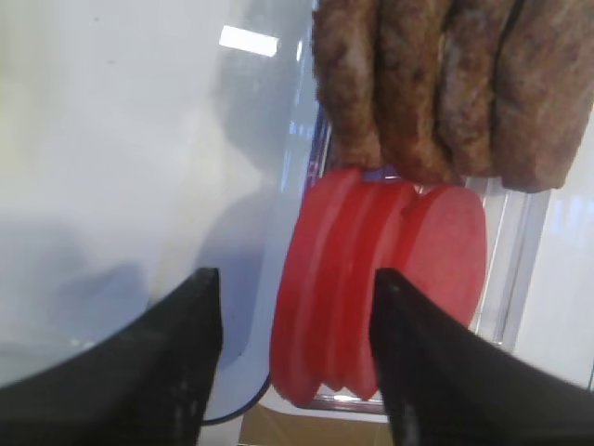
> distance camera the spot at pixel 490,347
0.079 m
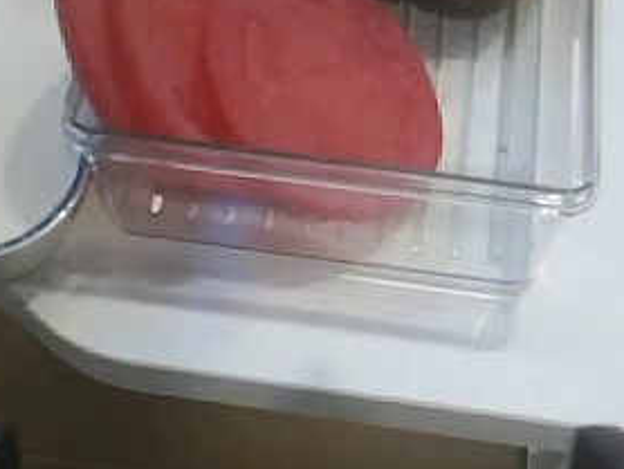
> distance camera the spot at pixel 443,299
0.306 m
